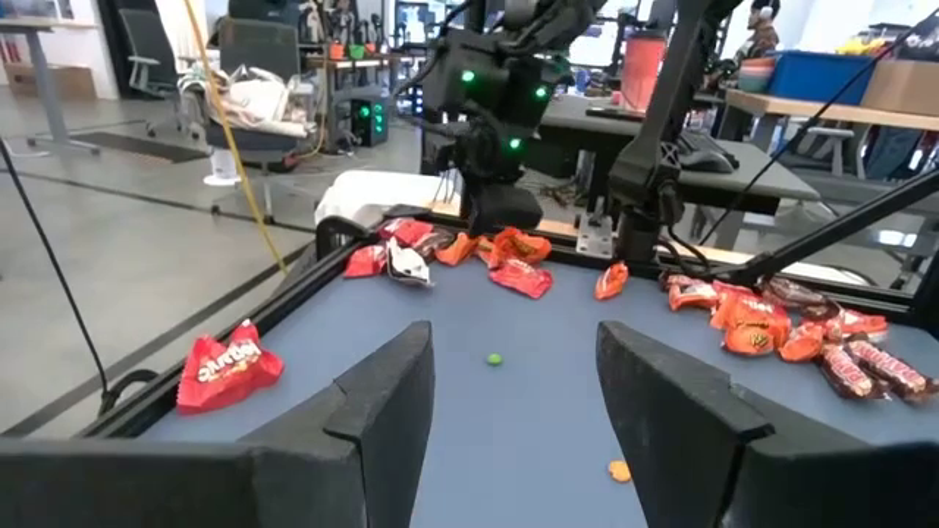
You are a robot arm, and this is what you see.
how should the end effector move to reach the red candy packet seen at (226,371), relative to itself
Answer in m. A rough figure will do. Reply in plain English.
The arm brings its fingertips to the red candy packet seen at (226,371) by translating the gripper 0.21 m to the left, 0.15 m down and 0.22 m forward.
